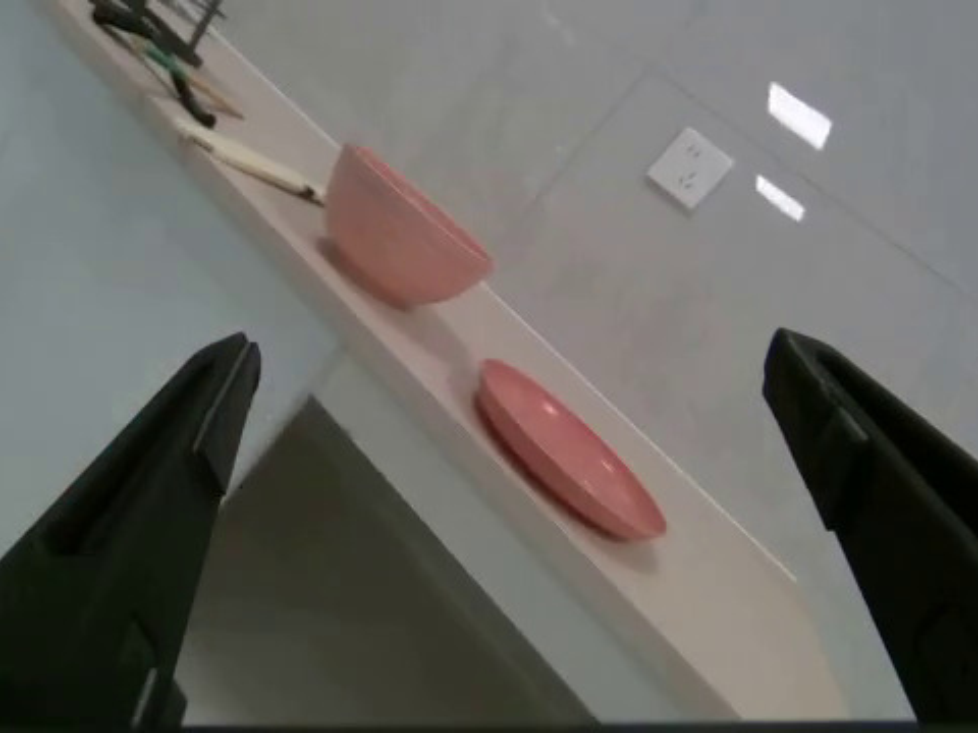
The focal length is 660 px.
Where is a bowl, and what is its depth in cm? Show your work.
Position in the image: (400, 231)
Opposite edges: (332, 173), (456, 296)
Span in pixels = sqrt((456 - 332)^2 + (296 - 173)^2) = 175 px
True span ≈ 13.2 cm
Depth = focal length * true span / span in pixels = 660 * 13.2 / 175 = 49.8 cm
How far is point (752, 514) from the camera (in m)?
0.90
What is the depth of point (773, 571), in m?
0.81
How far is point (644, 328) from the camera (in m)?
0.97
